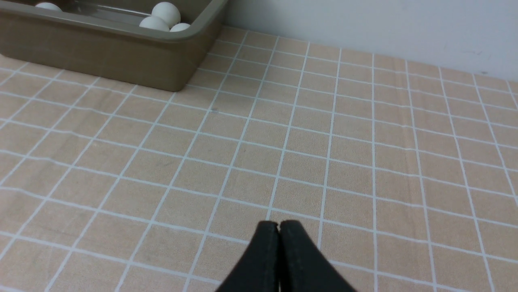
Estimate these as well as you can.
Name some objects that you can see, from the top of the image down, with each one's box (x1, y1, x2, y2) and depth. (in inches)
- brown storage bin: [0, 0, 227, 91]; 15.0 in
- white ball: [151, 2, 181, 28]; 20.2 in
- white ball: [139, 16, 169, 32]; 18.8 in
- white ball: [170, 23, 190, 32]; 18.7 in

